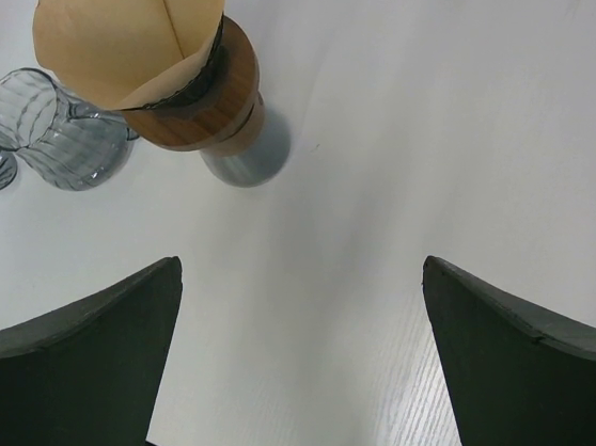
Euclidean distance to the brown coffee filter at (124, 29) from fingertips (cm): 19.1
